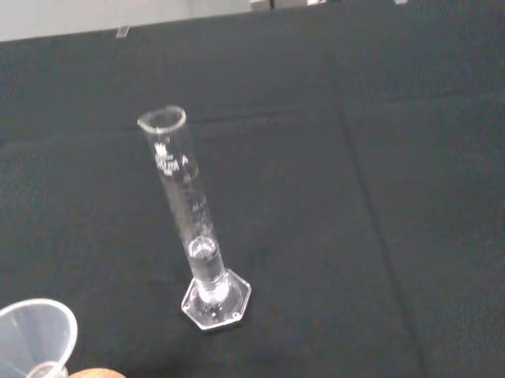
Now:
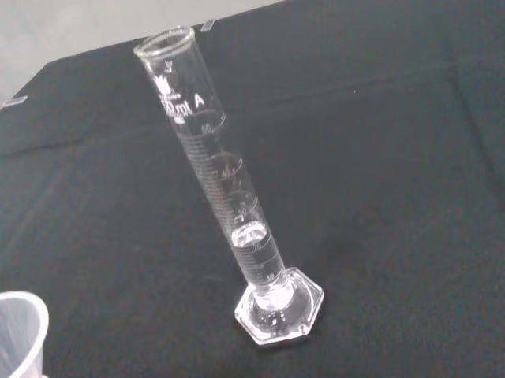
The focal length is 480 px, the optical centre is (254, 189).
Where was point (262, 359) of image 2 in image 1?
[205, 341]
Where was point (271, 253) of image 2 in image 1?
[217, 260]
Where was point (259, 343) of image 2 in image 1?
[202, 329]
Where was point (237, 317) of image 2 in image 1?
[184, 309]
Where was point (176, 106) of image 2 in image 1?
[168, 164]
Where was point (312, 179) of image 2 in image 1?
[235, 195]
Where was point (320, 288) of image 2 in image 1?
[248, 284]
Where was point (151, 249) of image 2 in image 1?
[99, 252]
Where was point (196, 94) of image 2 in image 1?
[184, 157]
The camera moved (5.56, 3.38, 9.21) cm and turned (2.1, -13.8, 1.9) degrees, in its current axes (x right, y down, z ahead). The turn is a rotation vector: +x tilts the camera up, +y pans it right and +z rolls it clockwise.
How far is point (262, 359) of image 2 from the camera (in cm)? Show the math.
Match in image 1: (205, 341)
Lens distortion: small
With the camera's turn undone = (205, 341) rotated by (-2.1, 13.8, -1.9) degrees = (327, 361)
Parallax in x = 327 - 262 = 65 px
Pixels from centre = 327 - 254 = 73 px
Depth = (focal length * move right - pixels from centre * move ahead) / parallax = (480 * 5.56 - 73 * 9.21) / 65 = (2668.8 - 672.33) / 65 = 1996.47 / 65 = 30.7 cm
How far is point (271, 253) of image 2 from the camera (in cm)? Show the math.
Match in image 1: (217, 260)
Lens distortion: small
With the camera's turn undone = (217, 260) rotated by (-2.1, 13.8, -1.9) degrees = (336, 278)
Parallax in x = 336 - 271 = 65 px
Pixels from centre = 336 - 254 = 82 px
Depth = (focal length * move right - pixels from centre * move ahead) / parallax = (480 * 5.56 - 82 * 9.21) / 65 = (2668.8 - 755.22) / 65 = 1913.58 / 65 = 29.4 cm
